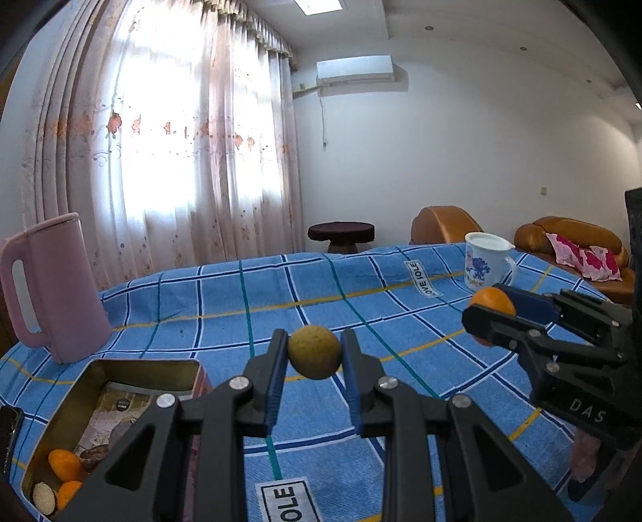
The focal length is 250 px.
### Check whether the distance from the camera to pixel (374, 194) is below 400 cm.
Yes.

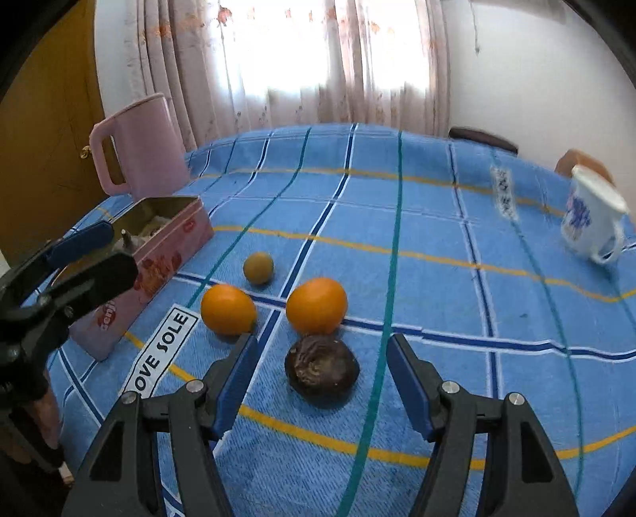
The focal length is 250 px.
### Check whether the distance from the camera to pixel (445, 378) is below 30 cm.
Yes.

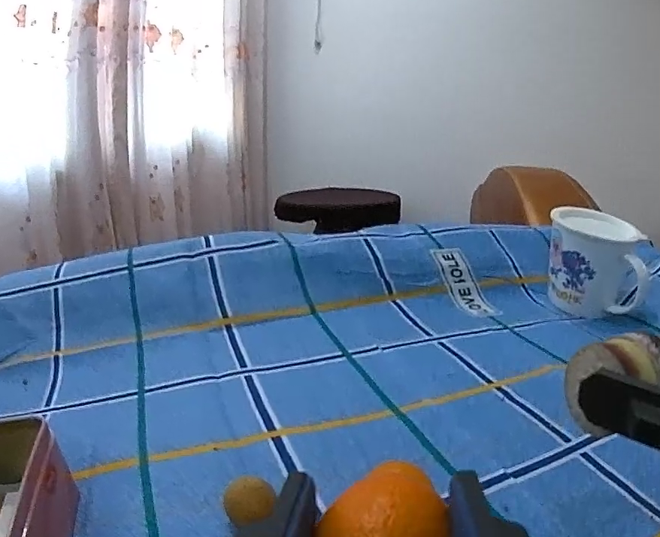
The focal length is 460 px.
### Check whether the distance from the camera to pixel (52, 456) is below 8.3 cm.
No.

